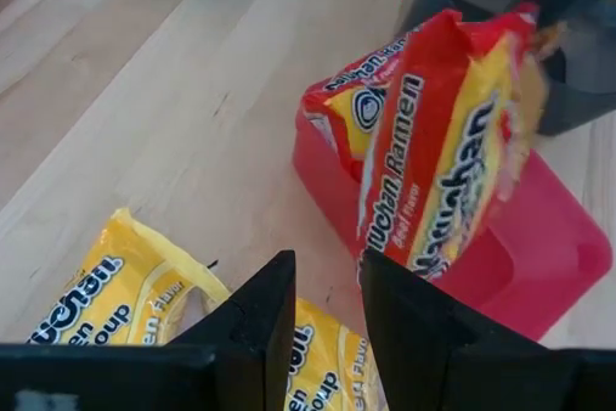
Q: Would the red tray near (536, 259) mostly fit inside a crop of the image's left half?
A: No
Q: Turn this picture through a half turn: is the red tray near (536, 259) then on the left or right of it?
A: Left
